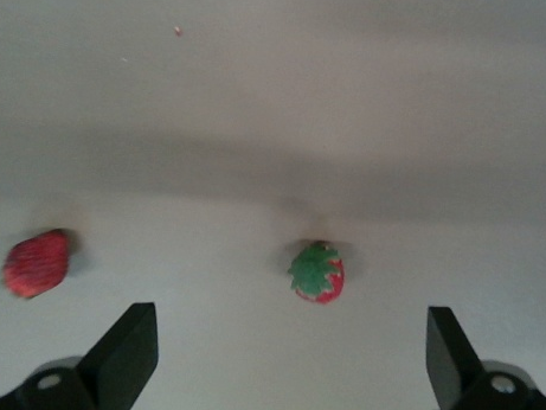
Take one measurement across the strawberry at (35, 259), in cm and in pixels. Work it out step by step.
Real span: about 3.1 cm
Edges: (27, 239), (48, 290)
Span in pixels = sqrt((48 - 27)^2 + (290 - 239)^2) = 55 px
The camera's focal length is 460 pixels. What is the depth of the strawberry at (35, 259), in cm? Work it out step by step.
Depth = focal length * real span / span in pixels = 460 * 3.1 / 55 = 25.9 cm
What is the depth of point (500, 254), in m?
0.275
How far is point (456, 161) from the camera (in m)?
0.244
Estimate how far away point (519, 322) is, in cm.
30.4
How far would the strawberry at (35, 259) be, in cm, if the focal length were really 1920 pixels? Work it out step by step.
Depth = focal length * real span / span in pixels = 1920 * 3.1 / 55 = 108.2 cm
